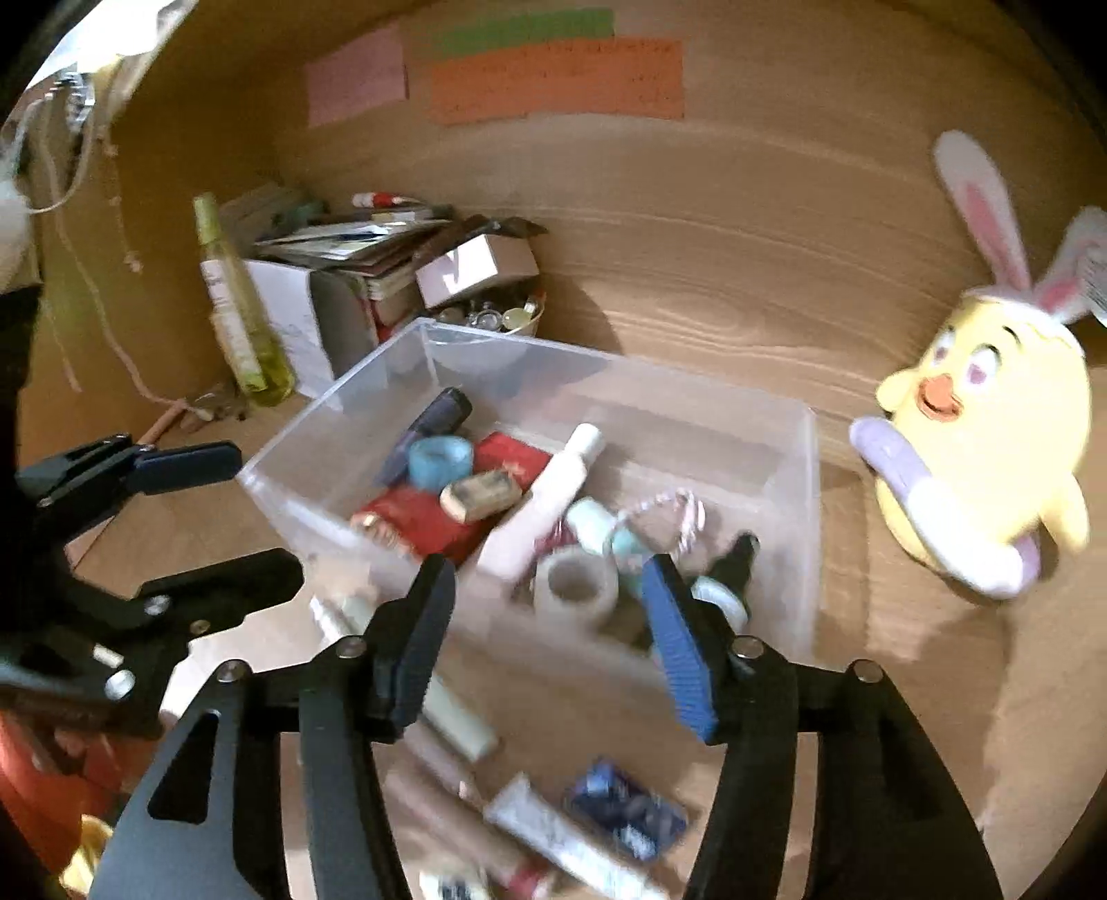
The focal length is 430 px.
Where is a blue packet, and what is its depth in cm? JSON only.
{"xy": [640, 820], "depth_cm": 12.4}
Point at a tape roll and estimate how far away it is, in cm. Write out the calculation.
Position in the image: (574, 582)
Edges: (534, 588), (618, 588)
Size in the image = 618 − 534 = 84 px
Real size ≈ 3.8 cm
Distance from the camera = focal length × real size / size in the image = 430 × 3.8 / 84 = 19.5 cm
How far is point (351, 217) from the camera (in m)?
0.34
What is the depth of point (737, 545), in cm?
19.6
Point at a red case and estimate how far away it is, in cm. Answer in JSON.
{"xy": [413, 511], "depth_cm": 22.3}
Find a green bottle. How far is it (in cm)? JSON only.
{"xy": [251, 348], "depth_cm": 31.1}
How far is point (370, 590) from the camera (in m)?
0.22
